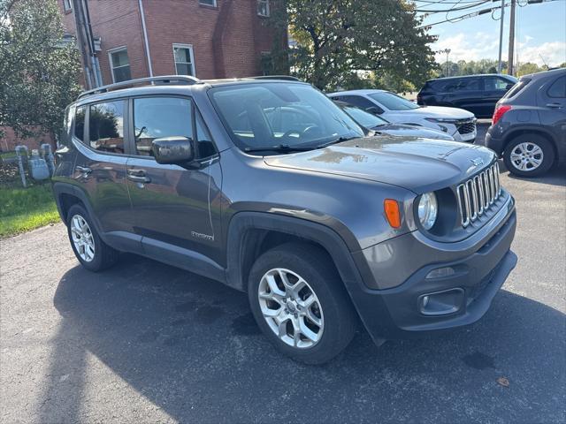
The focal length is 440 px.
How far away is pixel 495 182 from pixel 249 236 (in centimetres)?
188

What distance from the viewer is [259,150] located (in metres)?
3.15

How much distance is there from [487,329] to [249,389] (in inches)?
69.4

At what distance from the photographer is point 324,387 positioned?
108 inches

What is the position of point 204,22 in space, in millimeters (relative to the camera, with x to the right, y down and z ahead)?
(-2941, -7129, 16641)

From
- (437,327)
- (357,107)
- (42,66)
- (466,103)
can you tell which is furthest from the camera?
(466,103)

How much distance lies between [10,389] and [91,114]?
8.68 feet

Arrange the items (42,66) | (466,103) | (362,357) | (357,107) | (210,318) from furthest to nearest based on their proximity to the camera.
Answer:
(466,103)
(42,66)
(357,107)
(210,318)
(362,357)

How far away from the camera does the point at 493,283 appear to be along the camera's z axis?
9.51ft

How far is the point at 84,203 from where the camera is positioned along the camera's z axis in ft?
15.1

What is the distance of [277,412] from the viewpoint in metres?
2.57

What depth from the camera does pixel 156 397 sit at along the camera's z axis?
9.18ft

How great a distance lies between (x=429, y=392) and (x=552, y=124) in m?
6.43

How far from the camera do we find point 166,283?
14.8 ft

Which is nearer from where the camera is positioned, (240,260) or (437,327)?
(437,327)

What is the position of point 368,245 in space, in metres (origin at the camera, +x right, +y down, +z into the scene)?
(0.47, 0.18, 2.42)

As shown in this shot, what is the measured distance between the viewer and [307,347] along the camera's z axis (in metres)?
2.88

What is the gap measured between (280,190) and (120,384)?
1686 millimetres

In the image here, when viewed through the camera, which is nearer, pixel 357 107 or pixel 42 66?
pixel 357 107

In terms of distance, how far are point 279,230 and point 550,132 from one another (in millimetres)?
6611

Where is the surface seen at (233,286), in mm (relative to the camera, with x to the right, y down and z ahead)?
(-362, 551, 3264)

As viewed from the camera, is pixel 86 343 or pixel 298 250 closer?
pixel 298 250

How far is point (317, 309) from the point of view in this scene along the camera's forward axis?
9.29 feet
